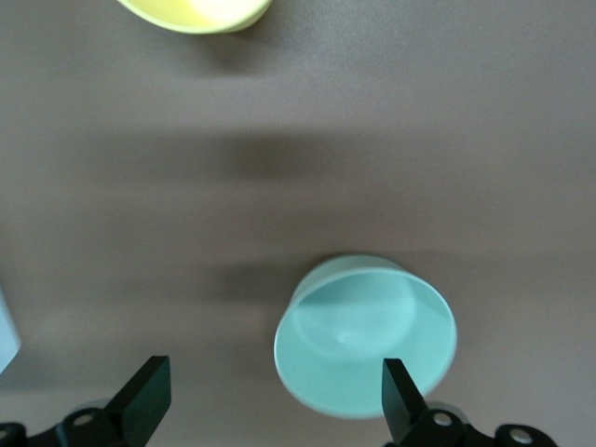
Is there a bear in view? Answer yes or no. No.
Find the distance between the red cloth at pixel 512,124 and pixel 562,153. I don't see a red cloth.
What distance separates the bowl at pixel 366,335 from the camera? 28.9 cm.
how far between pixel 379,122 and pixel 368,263 9.7 cm.
